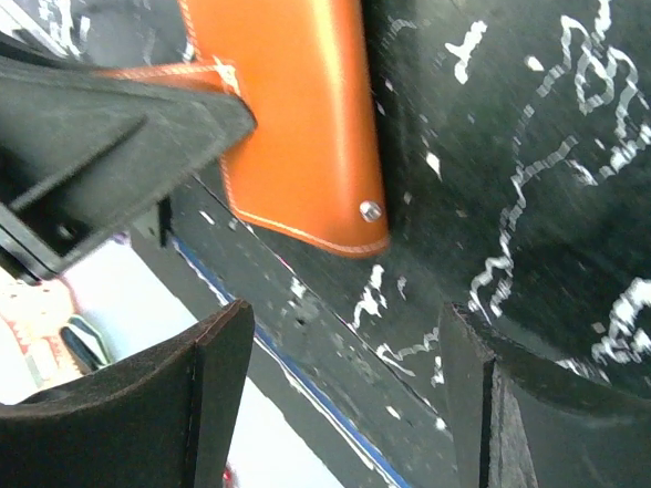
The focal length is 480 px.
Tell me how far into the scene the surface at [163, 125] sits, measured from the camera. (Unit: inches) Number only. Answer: 6.6
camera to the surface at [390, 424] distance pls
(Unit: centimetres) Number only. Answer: 23.2
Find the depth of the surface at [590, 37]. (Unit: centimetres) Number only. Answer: 10.4
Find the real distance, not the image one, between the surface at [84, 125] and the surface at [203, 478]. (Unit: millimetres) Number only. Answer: 117
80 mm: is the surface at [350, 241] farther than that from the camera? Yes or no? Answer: yes
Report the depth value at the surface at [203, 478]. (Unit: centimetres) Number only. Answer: 10.3
